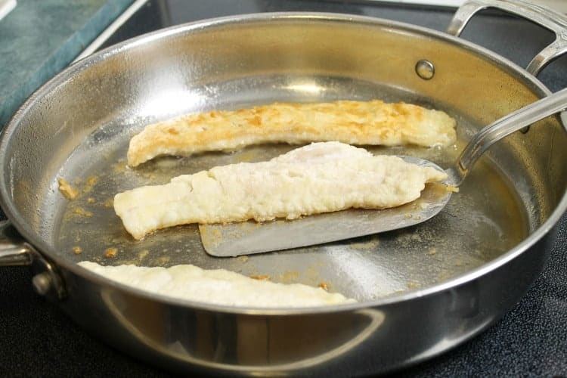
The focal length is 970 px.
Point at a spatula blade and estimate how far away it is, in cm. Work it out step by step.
Position in the image: (319, 226)
Edge pixels: (203, 246), (444, 206)
Apparent span = √((444 - 203)² + (246 - 206)²) = 244 px
Real span ≈ 13.2 cm
Depth = focal length · real span / apparent span = 970 · 13.2 / 244 = 52.5 cm
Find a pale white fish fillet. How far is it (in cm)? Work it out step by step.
Position in the image: (277, 190)
Edge pixels: (114, 208), (445, 174)
Apparent span = √((445 - 114)² + (208 - 174)²) = 333 px
Real span ≈ 18.3 cm
Depth = focal length · real span / apparent span = 970 · 18.3 / 333 = 53.3 cm
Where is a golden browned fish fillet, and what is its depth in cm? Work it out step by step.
Position in the image: (293, 127)
Edge pixels: (130, 140), (454, 120)
Apparent span = √((454 - 130)² + (140 - 120)²) = 325 px
Real span ≈ 19.6 cm
Depth = focal length · real span / apparent span = 970 · 19.6 / 325 = 58.5 cm
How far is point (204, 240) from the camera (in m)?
0.52
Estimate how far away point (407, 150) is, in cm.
58.6
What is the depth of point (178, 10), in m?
0.78
